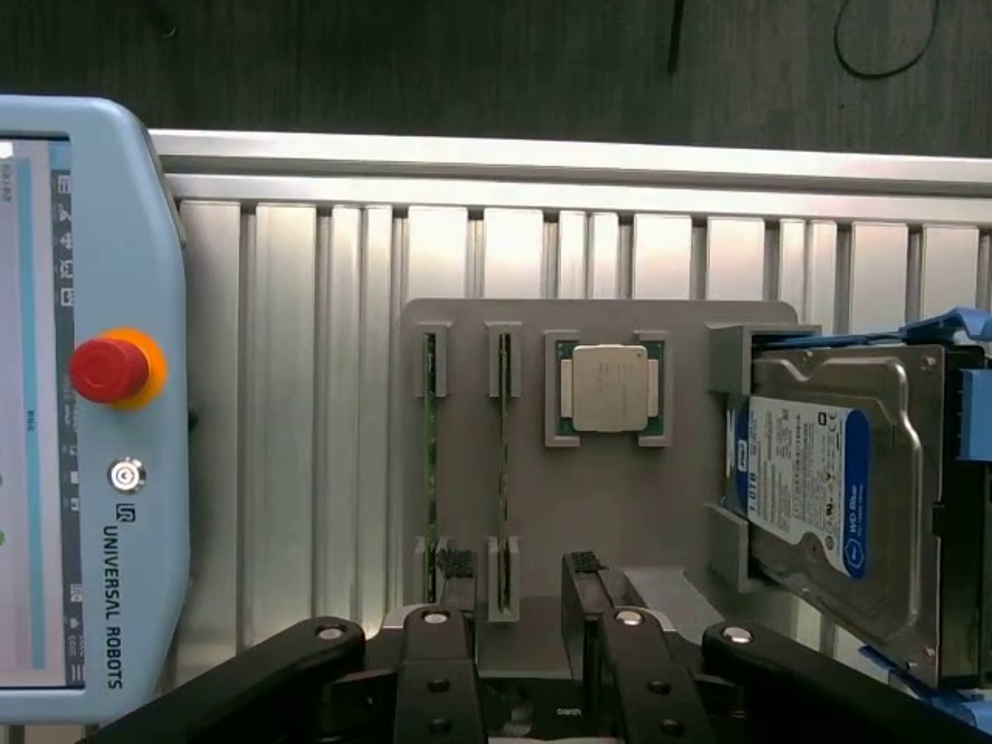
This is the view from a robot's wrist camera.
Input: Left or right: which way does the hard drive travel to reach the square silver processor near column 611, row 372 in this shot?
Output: left
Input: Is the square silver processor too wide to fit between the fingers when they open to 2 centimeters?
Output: yes
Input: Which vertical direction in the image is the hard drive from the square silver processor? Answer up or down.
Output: down
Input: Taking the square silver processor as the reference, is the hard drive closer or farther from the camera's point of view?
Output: closer
